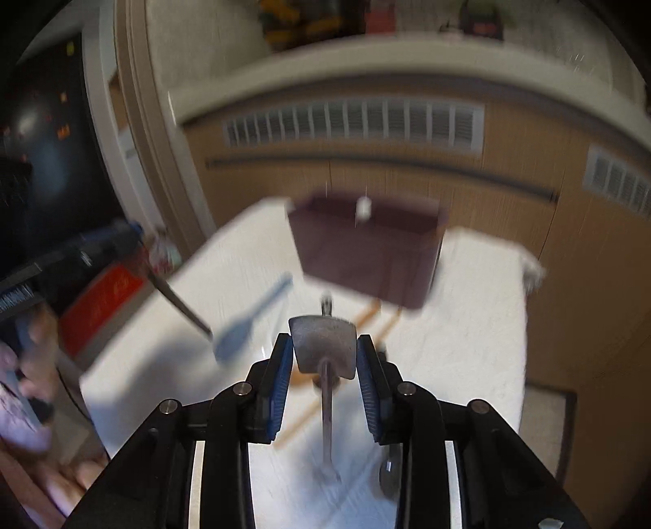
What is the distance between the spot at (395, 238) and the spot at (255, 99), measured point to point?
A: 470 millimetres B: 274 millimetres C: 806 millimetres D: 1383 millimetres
A
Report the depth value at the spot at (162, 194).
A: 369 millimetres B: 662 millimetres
B
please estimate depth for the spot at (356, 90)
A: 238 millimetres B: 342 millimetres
B
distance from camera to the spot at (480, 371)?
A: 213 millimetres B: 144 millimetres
A
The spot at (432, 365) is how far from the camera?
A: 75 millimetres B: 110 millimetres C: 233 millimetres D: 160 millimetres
C
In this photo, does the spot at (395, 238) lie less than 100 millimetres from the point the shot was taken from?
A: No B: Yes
A
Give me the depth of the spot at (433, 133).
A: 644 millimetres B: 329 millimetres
B
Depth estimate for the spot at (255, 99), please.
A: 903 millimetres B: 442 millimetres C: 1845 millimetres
B
